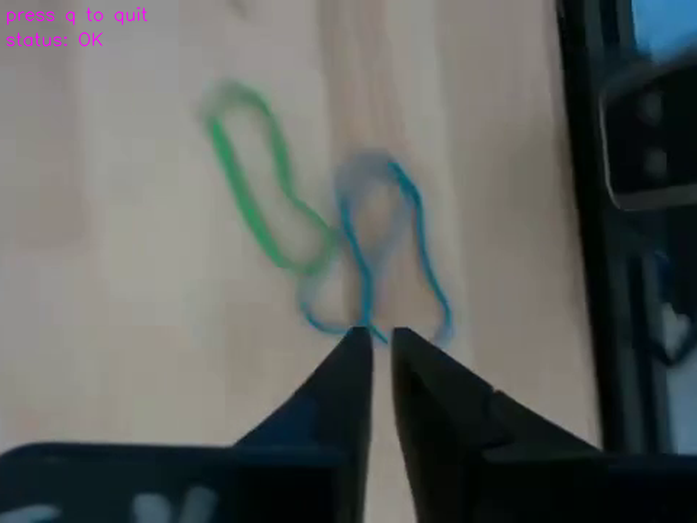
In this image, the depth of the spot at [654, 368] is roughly 19 centimetres.
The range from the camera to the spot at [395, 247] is 18 centimetres.
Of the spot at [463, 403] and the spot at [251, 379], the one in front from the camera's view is the spot at [463, 403].
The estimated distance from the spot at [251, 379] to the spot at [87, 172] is 10 centimetres.
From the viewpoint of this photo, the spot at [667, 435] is 19 centimetres away.
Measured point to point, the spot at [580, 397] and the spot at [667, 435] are 4 centimetres apart.
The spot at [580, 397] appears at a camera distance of 19 centimetres.
